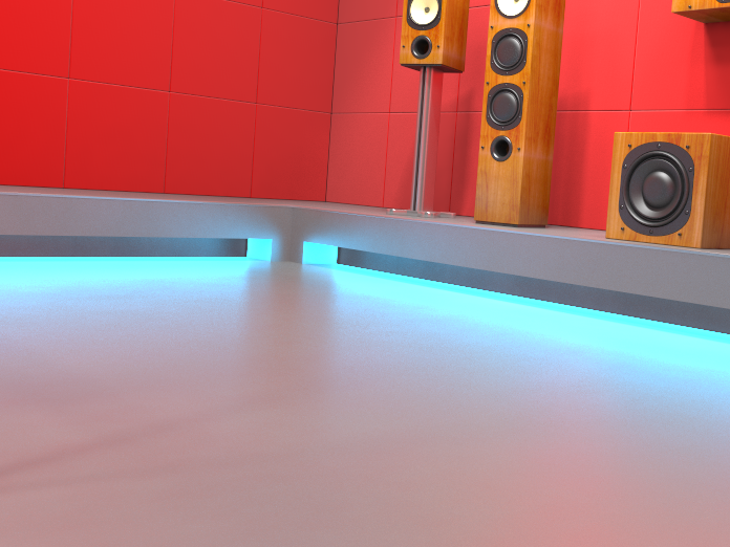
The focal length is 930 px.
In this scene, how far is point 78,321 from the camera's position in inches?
89.8

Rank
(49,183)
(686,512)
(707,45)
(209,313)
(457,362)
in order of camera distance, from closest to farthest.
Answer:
(686,512) < (457,362) < (209,313) < (707,45) < (49,183)

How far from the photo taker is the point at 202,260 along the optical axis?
157 inches

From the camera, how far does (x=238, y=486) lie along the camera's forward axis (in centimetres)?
116

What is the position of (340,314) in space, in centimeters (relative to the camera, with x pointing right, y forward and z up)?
(-7, 266, -12)

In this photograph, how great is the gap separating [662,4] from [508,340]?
1.90 m

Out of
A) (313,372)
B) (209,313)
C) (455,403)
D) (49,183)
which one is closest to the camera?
(455,403)

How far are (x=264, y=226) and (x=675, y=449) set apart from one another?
2853 millimetres

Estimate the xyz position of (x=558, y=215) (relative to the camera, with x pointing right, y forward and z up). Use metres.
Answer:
(0.84, 4.01, 0.25)

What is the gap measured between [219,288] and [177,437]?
5.71 ft

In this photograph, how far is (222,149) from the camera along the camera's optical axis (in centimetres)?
484

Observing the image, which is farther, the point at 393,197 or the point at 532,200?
the point at 393,197

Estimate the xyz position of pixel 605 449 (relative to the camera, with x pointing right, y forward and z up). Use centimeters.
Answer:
(37, 142, -27)

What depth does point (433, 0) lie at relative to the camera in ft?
12.6

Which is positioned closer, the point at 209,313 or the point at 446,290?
the point at 209,313

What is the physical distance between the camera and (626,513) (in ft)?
3.73

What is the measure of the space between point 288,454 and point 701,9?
2.61 m

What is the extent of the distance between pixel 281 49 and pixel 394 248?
1817 mm

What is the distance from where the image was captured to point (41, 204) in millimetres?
3475

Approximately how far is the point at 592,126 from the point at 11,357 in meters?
2.73

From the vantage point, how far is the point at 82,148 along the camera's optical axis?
4.37 meters

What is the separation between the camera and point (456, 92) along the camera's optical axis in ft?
14.7

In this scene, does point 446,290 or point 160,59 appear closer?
point 446,290
